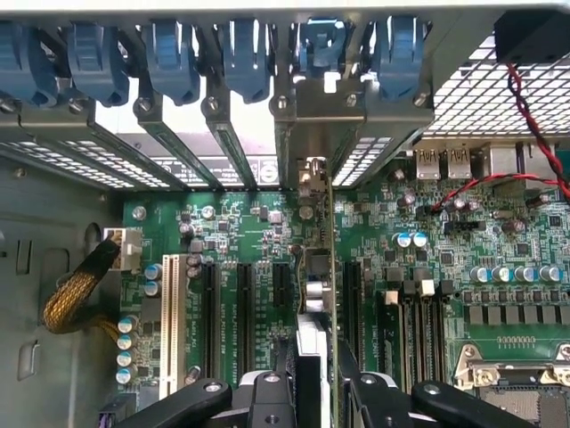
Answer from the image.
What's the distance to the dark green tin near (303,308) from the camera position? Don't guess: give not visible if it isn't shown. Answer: not visible
